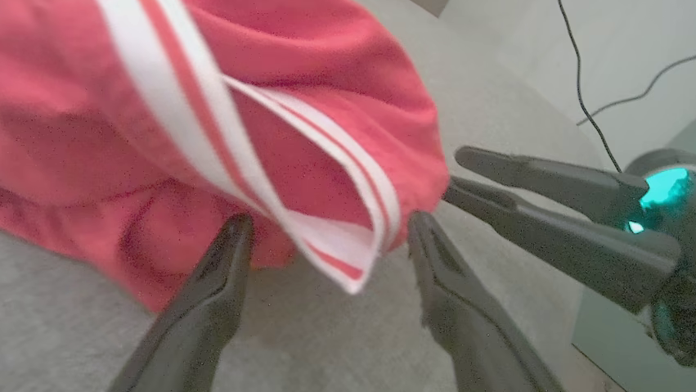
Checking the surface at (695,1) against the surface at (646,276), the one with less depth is the surface at (646,276).
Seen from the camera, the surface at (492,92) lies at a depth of 46.5 cm.
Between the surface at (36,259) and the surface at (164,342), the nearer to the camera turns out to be the surface at (164,342).
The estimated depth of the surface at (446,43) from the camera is 53.4 cm.
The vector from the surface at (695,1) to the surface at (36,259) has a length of 92.5 cm.
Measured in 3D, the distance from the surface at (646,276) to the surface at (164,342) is 15.2 cm.
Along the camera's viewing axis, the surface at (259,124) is 10.1 cm out.
